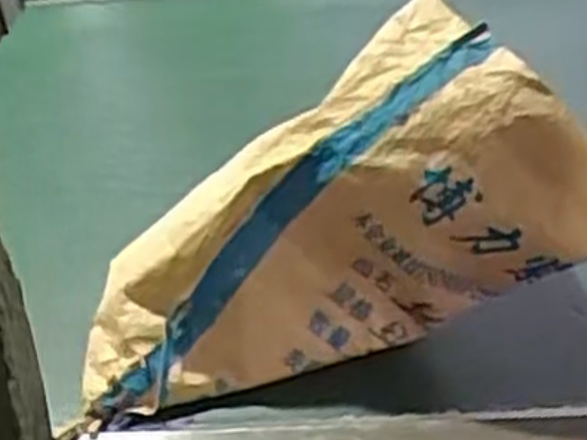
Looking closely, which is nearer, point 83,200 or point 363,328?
point 363,328

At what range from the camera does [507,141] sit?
0.76 metres

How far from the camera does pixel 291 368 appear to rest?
876 millimetres

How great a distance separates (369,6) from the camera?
174.8 centimetres

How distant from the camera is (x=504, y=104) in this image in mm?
771

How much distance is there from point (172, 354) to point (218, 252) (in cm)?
9.4

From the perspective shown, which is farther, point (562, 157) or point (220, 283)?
point (220, 283)

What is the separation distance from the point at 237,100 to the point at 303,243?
774 mm

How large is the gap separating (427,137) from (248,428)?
27.3 cm

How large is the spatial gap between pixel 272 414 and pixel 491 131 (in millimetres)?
288

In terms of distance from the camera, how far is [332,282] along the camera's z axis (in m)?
0.86

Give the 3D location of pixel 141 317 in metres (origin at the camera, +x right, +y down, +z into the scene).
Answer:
(-0.130, 0.084, 0.880)

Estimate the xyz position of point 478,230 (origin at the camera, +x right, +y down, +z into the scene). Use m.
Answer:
(0.142, 0.008, 0.791)

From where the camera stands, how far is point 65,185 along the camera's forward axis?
1.26 meters

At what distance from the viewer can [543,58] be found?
1.56m

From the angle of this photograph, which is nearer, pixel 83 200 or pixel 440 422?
pixel 440 422

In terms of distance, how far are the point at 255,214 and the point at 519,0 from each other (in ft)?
2.78

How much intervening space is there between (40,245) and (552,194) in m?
0.65

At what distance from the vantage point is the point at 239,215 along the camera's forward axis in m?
0.85

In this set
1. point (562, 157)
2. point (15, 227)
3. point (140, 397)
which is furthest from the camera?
point (15, 227)

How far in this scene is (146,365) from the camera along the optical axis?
86.2 centimetres

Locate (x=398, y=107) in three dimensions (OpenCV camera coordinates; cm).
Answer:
(8.2, -8.8, 81.7)

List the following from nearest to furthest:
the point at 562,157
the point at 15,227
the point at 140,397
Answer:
the point at 562,157 < the point at 140,397 < the point at 15,227
